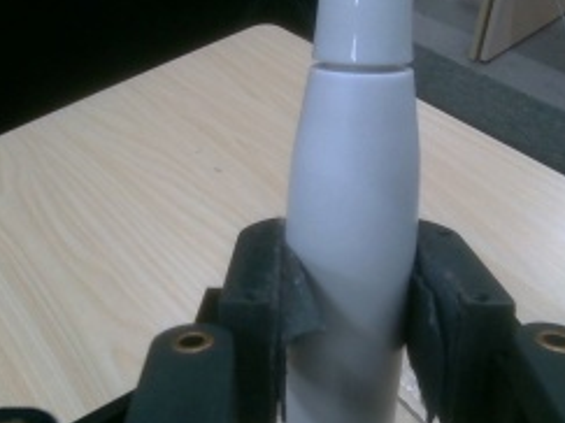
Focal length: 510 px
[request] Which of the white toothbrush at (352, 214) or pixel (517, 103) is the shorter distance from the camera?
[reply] white toothbrush at (352, 214)
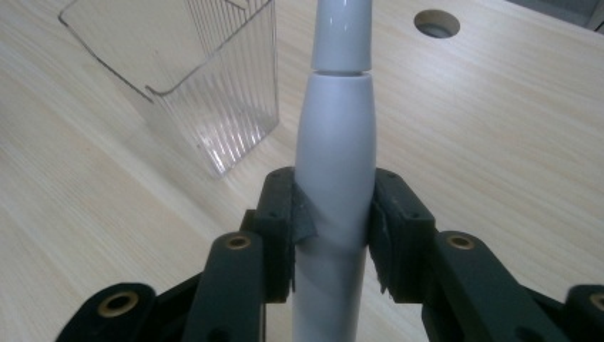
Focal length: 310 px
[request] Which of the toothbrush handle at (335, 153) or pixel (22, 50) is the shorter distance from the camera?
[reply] toothbrush handle at (335, 153)
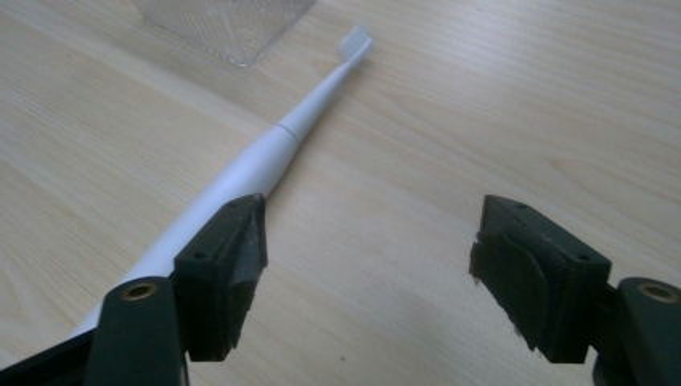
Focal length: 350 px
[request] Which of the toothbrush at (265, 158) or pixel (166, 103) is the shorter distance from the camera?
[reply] toothbrush at (265, 158)
